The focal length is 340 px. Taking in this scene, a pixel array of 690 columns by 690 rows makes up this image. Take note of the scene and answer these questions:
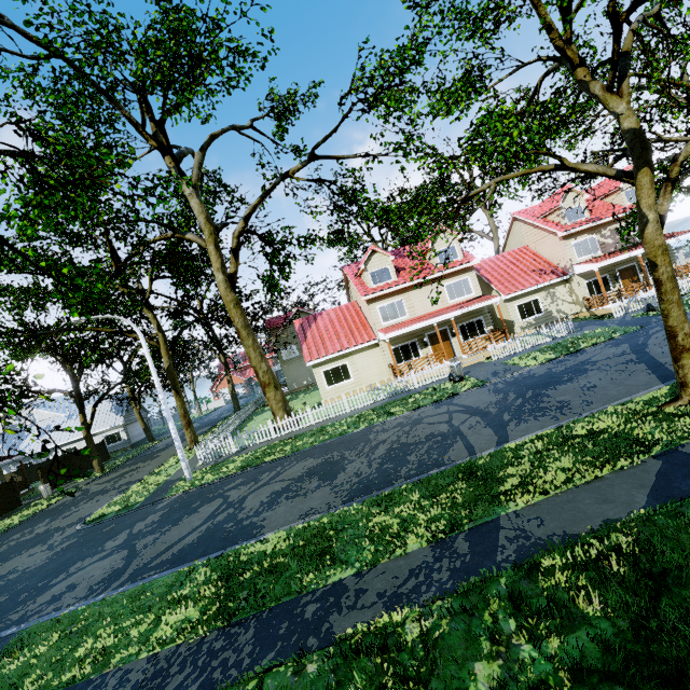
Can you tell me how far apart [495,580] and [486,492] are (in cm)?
247

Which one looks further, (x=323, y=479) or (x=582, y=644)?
(x=323, y=479)

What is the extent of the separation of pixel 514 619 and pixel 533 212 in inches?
1195

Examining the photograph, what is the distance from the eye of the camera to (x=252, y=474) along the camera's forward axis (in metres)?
14.4

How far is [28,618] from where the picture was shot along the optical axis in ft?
28.3

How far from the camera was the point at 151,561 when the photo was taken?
31.3ft

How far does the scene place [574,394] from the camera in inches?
451

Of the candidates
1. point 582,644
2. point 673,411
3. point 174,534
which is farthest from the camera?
point 174,534

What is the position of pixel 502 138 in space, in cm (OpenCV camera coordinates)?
(303, -397, 663)

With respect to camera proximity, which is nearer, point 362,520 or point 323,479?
point 362,520

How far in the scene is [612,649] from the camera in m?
3.47

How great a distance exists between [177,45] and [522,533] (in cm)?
2338

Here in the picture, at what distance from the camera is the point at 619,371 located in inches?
479

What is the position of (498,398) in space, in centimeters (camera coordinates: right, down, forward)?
(608, 211, 1366)

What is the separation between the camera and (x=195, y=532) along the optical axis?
10508mm

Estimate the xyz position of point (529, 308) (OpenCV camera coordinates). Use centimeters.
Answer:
(1377, -269, 2569)

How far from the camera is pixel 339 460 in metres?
12.6

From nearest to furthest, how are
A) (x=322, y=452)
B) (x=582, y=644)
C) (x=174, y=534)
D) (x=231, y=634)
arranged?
(x=582, y=644) → (x=231, y=634) → (x=174, y=534) → (x=322, y=452)

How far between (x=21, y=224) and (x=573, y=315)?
99.3 ft

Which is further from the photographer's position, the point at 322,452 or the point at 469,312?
the point at 469,312

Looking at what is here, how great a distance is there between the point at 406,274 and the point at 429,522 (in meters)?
19.4

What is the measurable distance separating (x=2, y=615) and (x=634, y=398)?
59.6ft

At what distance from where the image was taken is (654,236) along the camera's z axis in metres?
7.76
